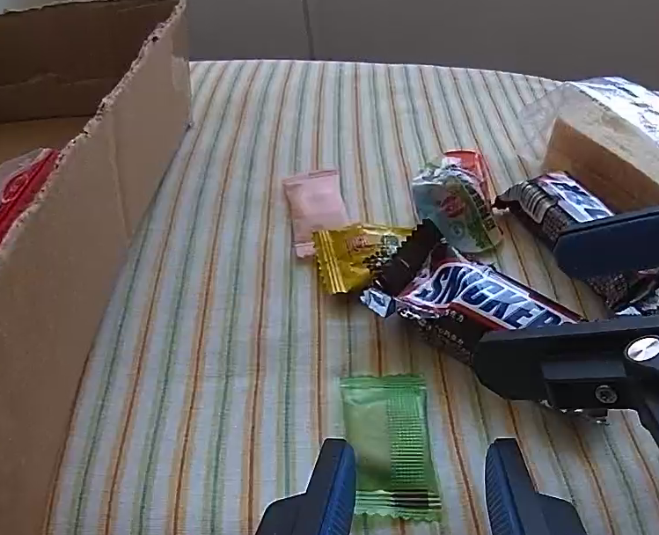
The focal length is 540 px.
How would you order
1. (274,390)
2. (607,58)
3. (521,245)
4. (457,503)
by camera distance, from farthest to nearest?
(607,58) → (521,245) → (274,390) → (457,503)

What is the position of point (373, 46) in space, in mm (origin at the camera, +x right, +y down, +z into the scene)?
(46, -274, 629)

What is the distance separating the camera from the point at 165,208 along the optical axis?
206 mm

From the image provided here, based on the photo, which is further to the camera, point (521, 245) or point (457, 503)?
point (521, 245)

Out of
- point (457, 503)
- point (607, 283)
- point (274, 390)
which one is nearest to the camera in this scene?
point (457, 503)

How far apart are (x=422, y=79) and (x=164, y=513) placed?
257 millimetres

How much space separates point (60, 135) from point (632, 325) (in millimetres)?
255

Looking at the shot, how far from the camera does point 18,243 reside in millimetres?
101

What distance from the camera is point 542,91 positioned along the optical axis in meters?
0.30

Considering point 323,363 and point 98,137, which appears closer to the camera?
point 98,137

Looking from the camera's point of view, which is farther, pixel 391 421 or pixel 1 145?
pixel 1 145

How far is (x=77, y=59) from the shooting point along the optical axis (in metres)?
0.24

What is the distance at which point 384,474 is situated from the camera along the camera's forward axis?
0.424 feet

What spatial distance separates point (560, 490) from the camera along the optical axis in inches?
4.99

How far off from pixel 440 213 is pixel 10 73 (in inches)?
9.24

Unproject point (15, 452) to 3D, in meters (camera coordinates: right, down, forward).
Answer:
(-0.071, 0.038, 0.100)

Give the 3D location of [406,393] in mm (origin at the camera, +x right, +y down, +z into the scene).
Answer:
(21, 36, 149)

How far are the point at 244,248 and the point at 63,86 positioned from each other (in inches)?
5.86

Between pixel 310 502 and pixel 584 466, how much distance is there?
8.6 cm

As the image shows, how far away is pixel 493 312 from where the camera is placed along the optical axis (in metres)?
0.15

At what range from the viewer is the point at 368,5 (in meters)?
0.59

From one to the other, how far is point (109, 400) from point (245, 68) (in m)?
0.21

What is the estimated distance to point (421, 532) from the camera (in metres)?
0.12
